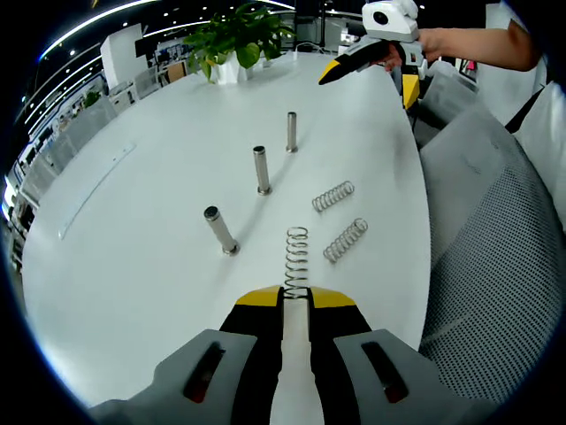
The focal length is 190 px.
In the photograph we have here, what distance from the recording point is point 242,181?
22.7 centimetres

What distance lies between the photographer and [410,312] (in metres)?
0.129

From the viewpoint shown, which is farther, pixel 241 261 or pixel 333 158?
pixel 333 158

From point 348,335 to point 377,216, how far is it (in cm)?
16.0

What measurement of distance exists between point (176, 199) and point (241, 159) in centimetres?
10.7

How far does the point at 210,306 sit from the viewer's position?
137 millimetres

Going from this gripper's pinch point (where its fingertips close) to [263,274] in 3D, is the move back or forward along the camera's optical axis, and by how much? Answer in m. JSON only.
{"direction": "forward", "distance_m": 0.043}

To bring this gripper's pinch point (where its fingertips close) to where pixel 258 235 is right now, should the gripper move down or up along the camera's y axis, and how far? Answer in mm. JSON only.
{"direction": "up", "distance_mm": 32}

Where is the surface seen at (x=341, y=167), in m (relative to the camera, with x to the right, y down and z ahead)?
(0.070, -0.055, 0.246)

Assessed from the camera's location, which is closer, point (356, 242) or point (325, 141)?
point (356, 242)

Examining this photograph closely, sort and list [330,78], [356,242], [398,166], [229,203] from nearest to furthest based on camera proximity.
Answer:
[356,242] < [229,203] < [330,78] < [398,166]

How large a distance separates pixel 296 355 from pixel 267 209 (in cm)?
14.7

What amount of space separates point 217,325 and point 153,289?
79 millimetres

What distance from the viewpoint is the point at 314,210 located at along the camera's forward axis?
0.202 m

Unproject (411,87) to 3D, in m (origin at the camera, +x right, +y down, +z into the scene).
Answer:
(0.144, -0.144, 0.154)

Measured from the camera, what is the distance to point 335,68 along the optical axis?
0.217 meters

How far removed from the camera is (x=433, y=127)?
1106mm

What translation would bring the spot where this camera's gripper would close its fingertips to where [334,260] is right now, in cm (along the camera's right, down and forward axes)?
(3.7, -1.0, 4.9)

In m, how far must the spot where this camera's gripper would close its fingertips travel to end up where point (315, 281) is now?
0.044

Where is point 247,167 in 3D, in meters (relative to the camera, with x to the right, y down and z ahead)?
(-0.058, -0.054, 0.243)

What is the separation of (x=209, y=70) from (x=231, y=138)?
1.426 ft

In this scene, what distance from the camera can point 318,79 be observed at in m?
0.557

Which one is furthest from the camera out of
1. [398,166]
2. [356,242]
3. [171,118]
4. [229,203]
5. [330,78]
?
[171,118]

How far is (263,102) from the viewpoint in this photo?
0.393m

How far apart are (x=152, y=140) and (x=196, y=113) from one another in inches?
5.00

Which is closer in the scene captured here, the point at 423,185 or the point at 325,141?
the point at 423,185

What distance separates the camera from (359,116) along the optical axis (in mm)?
358
